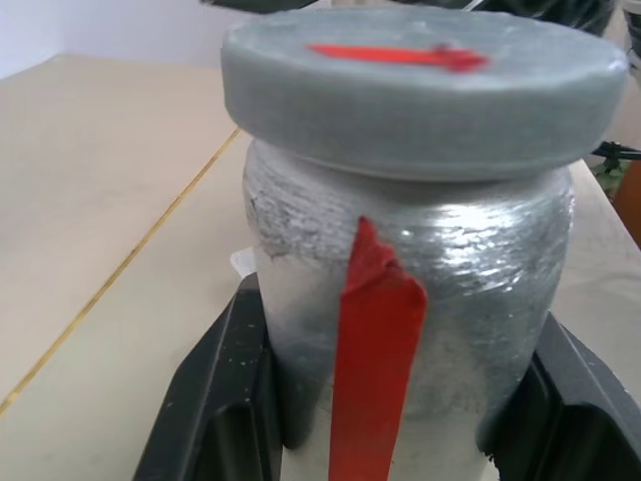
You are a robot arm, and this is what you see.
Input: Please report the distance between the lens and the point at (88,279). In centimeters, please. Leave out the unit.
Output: 30.3
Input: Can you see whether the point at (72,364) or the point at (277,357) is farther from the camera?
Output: point at (72,364)
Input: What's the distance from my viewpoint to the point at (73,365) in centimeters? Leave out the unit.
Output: 24.7
